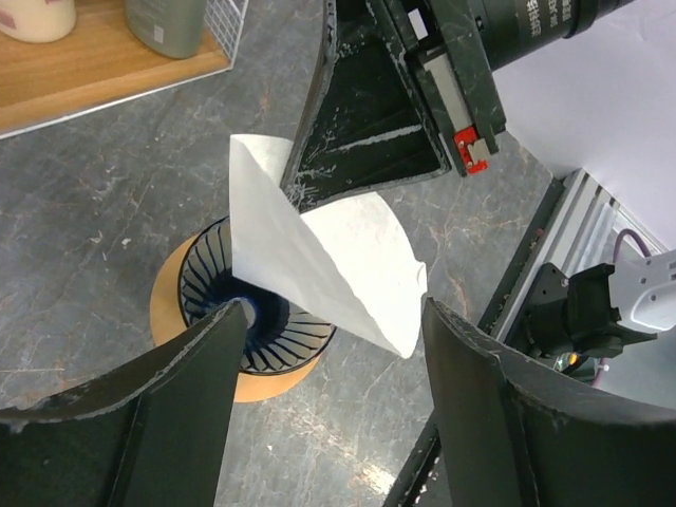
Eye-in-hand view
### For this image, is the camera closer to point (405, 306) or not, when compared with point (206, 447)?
no

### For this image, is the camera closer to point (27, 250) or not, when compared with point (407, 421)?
yes

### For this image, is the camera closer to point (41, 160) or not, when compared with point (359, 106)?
no

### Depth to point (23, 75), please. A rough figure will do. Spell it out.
seventeen inches

